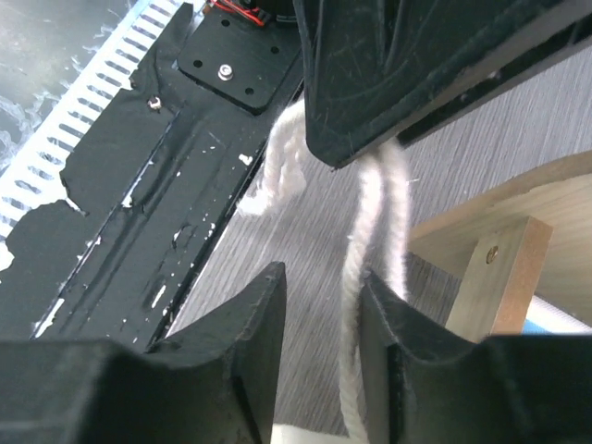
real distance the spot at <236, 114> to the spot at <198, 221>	82 mm.
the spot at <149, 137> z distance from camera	276 mm.
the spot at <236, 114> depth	290 mm.
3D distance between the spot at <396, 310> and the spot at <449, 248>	167 mm.
